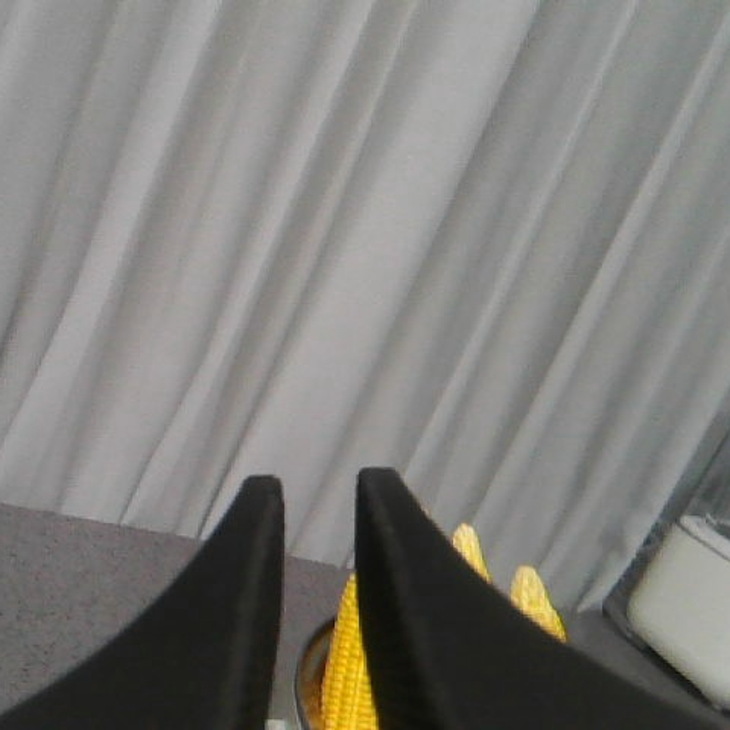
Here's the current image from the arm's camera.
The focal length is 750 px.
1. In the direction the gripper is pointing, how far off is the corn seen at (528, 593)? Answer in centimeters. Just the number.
29.7
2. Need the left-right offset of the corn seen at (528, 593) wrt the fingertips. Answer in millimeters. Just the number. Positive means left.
-144
